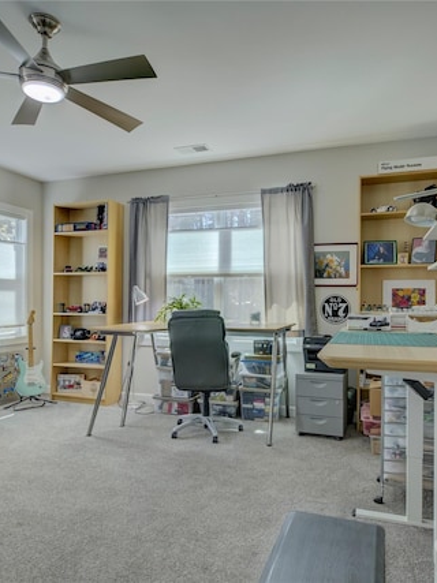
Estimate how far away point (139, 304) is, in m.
4.006
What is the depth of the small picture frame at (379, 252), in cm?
354.0
